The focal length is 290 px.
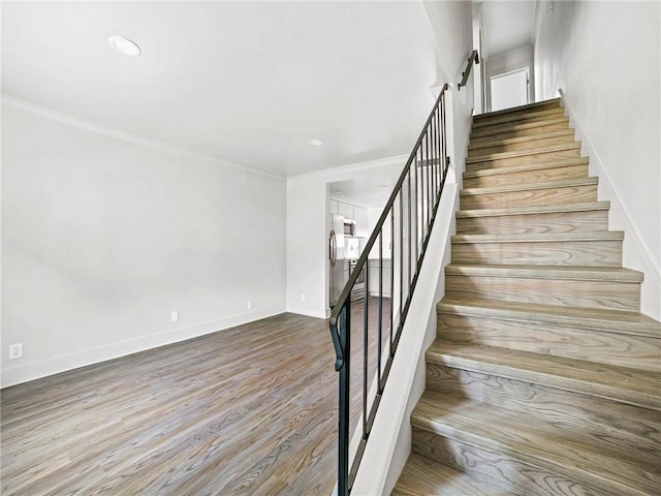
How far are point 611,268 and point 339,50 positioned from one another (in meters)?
2.02

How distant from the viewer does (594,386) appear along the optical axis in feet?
3.34

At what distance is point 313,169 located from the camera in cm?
482

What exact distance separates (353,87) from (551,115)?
6.76 ft

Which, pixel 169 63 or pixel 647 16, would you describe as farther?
pixel 169 63

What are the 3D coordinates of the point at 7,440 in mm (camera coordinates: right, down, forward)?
(-2016, 1203, 1806)

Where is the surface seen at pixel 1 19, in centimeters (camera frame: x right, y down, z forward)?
(-183, -127, 161)

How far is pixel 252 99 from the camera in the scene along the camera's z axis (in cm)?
253

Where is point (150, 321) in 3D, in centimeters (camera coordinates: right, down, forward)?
(-213, 87, 342)

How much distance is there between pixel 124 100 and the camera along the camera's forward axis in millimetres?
2512

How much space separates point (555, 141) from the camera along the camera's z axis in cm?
244

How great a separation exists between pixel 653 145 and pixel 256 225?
173 inches

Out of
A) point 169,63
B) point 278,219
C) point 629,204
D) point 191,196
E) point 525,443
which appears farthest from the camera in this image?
point 278,219

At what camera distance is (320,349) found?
11.0ft

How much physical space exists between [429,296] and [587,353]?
2.17 feet

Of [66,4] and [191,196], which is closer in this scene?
[66,4]

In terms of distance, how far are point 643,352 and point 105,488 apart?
2495 millimetres

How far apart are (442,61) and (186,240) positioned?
135 inches

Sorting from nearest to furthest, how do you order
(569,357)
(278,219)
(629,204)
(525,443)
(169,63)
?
(525,443)
(569,357)
(629,204)
(169,63)
(278,219)

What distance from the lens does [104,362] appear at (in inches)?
118

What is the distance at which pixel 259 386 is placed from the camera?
2.47 metres

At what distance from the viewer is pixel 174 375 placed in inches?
107
